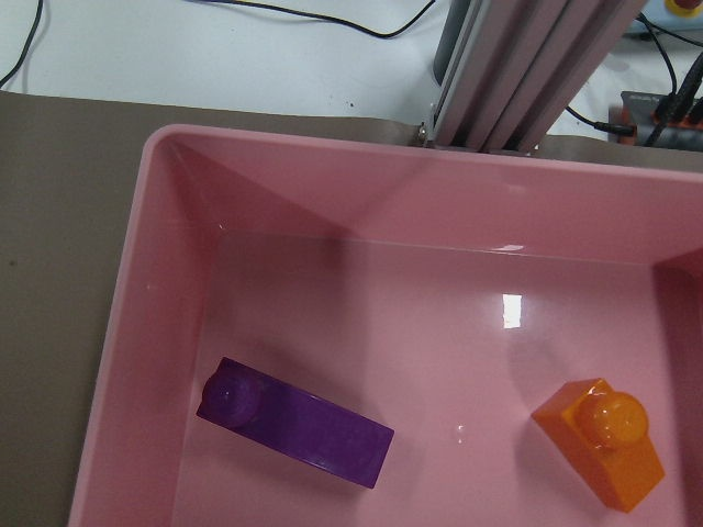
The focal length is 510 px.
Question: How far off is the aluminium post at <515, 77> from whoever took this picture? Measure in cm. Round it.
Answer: 25 centimetres

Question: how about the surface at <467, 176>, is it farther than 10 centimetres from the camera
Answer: yes

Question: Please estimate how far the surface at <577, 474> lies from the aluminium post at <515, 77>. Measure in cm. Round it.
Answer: 22 centimetres

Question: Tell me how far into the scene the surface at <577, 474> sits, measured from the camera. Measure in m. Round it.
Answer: 0.29 metres

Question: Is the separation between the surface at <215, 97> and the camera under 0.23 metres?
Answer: no

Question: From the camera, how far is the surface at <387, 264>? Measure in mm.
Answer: 315 millimetres

